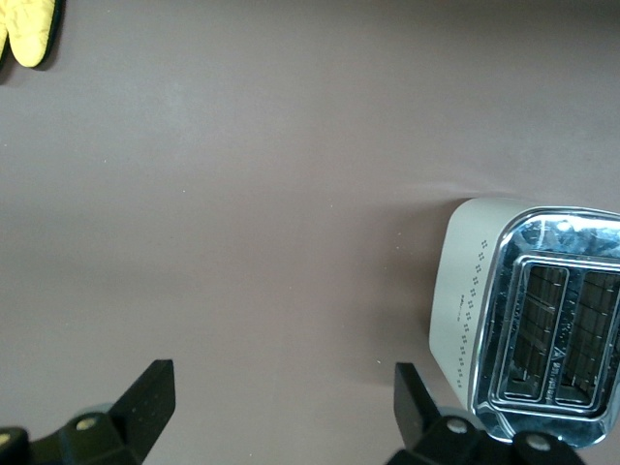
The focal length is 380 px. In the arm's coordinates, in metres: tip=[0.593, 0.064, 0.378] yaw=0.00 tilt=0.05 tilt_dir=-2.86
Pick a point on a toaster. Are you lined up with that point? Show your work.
Toaster: pixel (527, 325)
Where the gripper would land: (314, 241)
Gap right in the picture ≈ 0.235 m
Gap up in the picture ≈ -0.075 m
Picture right, in the arm's axes = (cos(yaw), sin(yaw)) = (cos(0.00), sin(0.00)) = (1.000, 0.000)
Picture up, in the arm's axes = (-sin(yaw), cos(yaw)) = (0.000, 1.000)
Move = gap right × picture right + gap up × picture up = 0.235 × (1.000, 0.000) + (-0.075) × (0.000, 1.000) = (0.235, -0.075) m
Target = tip + move = (0.593, 0.064) + (0.235, -0.075) = (0.828, -0.011) m
Distance to move = √(0.235² + (-0.075)²) = 0.247 m
Lined up (within 0.02 m)? 0.247 ≥ 0.02, so no
